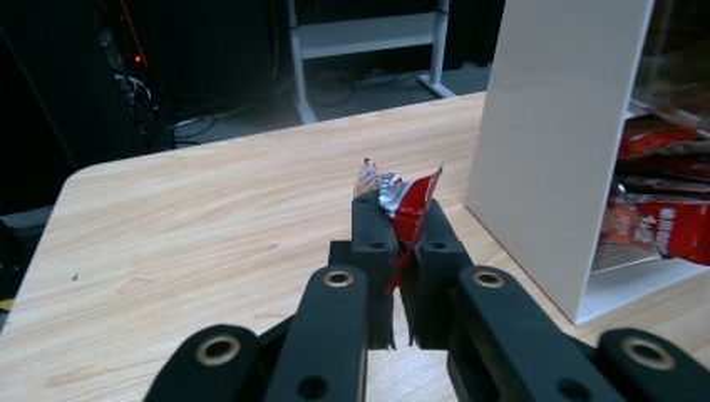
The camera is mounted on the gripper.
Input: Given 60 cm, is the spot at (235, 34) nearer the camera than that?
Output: No.
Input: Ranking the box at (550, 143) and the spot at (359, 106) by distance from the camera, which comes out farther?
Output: The spot at (359, 106).
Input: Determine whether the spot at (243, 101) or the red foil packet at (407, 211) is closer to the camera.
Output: The red foil packet at (407, 211).
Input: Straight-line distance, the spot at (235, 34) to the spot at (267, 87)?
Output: About 23.5 cm.
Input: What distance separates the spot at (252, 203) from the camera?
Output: About 32.1 cm.
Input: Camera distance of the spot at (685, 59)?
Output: About 15.2 cm.
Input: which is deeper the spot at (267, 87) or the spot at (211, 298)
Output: The spot at (267, 87).
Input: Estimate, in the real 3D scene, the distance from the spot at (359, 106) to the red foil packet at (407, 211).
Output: About 184.1 cm.
